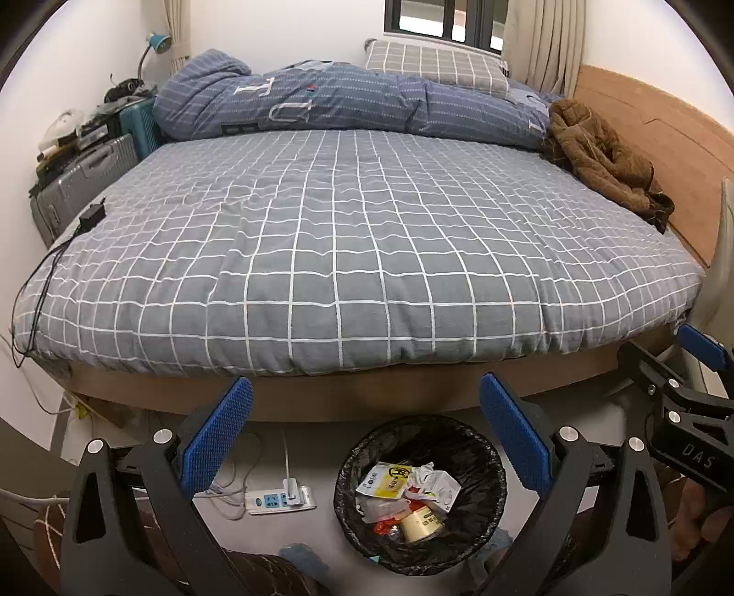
1. What depth does the camera see the spot at pixel (444, 290) at, in millimetres?
~290mm
2. What depth does the camera see the small beige jar at (420, 523) at, in millimetres?
~408mm
3. What depth does the camera see the yellow-and-white wrapper at (388, 479) at, in millimetres?
~461mm
4. What depth does the camera see the spot at pixel (444, 506) at, in millimetres?
~435mm
5. What depth does the camera see the black liner at (477, 440) at, in millimetres?
~418mm
6. What depth does the camera see the power strip at (280, 500) at, in millimetres?
~510mm
7. Which one is farther, camera-wise: the grey checked cover at (367, 239) or the blue duvet at (321, 101)?
the blue duvet
